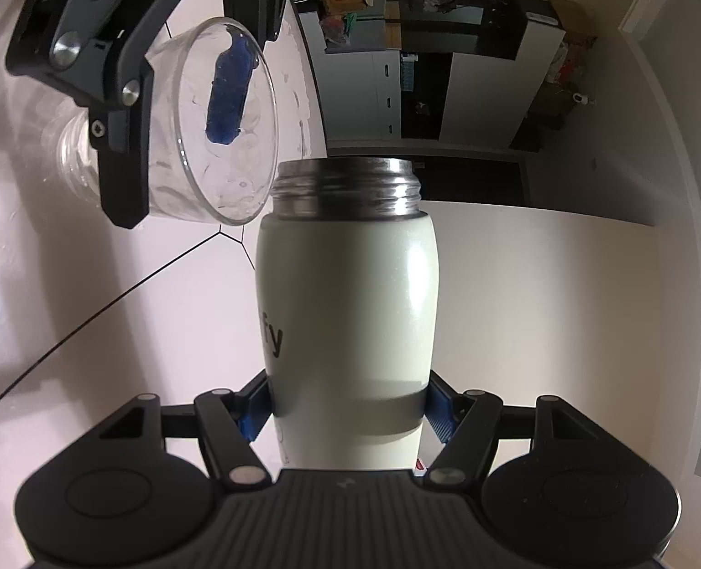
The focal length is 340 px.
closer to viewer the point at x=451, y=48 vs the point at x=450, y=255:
the point at x=450, y=255
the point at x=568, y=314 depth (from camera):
1.32 m
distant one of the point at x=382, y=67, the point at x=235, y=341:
the point at x=382, y=67
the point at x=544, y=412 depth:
0.08 m
